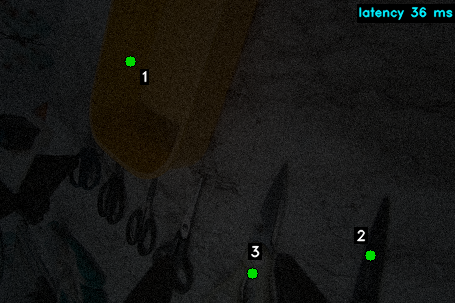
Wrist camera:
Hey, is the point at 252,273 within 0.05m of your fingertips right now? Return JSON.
{"estimate": false}
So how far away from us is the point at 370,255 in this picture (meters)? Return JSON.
{"estimate_m": 0.148}
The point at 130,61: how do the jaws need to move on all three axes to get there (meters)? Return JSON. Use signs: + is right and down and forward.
{"right_m": -0.116, "down_m": -0.077, "forward_m": 0.215}
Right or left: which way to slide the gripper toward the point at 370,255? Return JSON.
{"estimate": "right"}
